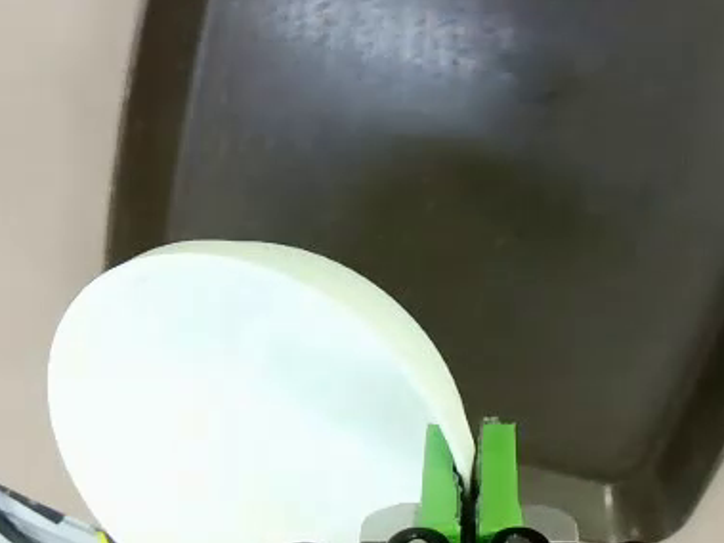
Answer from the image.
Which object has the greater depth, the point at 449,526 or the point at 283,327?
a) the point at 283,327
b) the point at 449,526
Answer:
a
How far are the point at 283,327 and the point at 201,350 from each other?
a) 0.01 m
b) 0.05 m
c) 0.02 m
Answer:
c
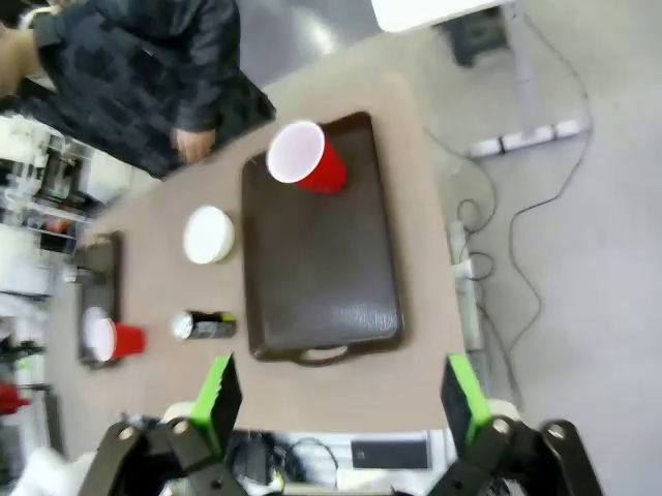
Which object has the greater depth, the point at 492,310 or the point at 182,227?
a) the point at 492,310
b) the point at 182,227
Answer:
a
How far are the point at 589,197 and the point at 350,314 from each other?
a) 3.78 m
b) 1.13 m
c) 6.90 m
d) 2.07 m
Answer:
b
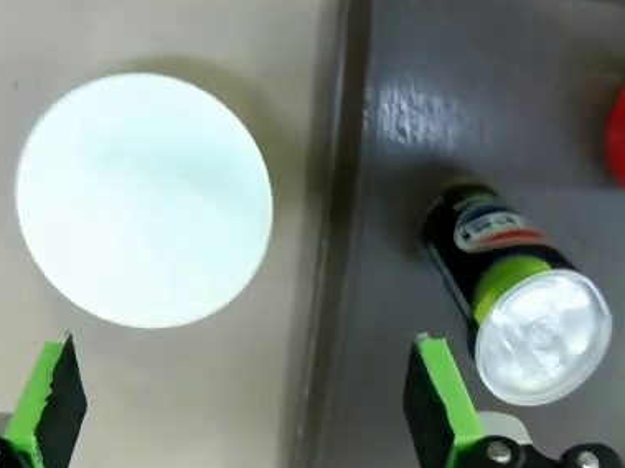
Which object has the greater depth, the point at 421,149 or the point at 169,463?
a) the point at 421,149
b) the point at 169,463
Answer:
b
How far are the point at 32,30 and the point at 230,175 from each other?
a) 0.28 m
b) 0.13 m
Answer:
b
